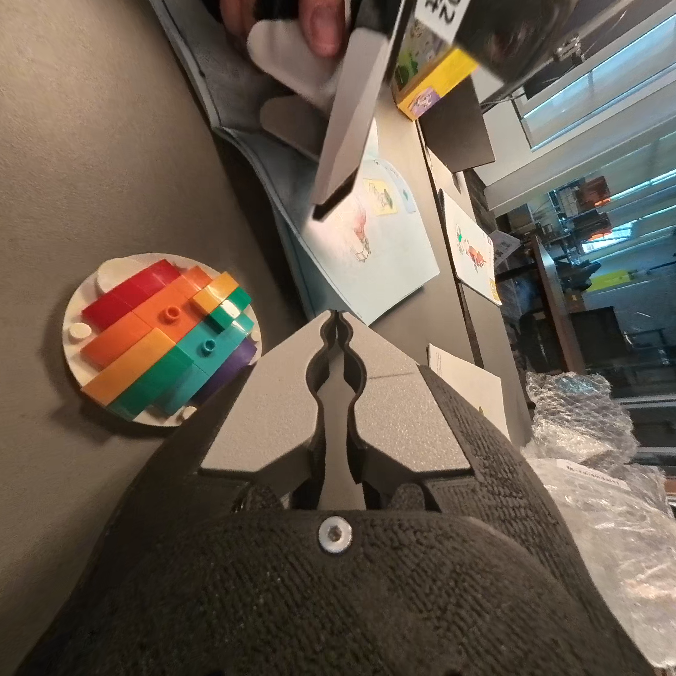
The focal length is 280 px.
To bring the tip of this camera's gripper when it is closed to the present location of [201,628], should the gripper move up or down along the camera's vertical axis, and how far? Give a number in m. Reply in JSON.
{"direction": "down", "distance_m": 0.055}

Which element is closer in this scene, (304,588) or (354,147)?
(304,588)

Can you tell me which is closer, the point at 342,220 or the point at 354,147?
the point at 354,147

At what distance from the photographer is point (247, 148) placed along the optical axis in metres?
0.139

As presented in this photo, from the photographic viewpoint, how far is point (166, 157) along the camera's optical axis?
0.396ft

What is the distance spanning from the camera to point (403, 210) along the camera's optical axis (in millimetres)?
238

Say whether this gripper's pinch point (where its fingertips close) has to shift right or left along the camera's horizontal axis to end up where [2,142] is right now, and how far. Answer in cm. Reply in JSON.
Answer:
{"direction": "left", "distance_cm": 10.0}

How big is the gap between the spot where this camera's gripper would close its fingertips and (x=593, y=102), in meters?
5.540

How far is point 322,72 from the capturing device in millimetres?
119

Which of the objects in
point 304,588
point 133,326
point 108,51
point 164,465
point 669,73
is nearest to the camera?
point 304,588

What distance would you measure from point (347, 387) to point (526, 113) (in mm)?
5056

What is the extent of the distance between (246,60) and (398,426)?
21.6 centimetres

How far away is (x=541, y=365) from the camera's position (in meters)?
2.410

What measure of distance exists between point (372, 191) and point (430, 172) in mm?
211

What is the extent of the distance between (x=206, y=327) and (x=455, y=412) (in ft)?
0.291

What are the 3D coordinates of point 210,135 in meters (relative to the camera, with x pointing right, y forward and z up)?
(-0.063, 0.139, 0.099)

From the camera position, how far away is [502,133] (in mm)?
3780

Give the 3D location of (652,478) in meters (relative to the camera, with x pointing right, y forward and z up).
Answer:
(0.312, 0.281, -0.139)

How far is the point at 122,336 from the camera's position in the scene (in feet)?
0.284

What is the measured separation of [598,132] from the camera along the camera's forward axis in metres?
3.784

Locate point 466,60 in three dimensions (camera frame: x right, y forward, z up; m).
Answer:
(0.140, 0.308, 0.302)

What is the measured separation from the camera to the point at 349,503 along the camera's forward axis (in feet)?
0.473

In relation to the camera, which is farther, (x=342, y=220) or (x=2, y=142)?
(x=342, y=220)

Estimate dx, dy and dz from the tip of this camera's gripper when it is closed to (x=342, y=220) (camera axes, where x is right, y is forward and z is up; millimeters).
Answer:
(3, 21, 58)

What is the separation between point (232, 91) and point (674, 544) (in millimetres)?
403

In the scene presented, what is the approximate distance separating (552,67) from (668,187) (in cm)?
497.8

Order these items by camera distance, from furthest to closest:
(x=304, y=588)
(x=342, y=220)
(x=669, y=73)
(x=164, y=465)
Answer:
(x=669, y=73) > (x=342, y=220) > (x=164, y=465) > (x=304, y=588)
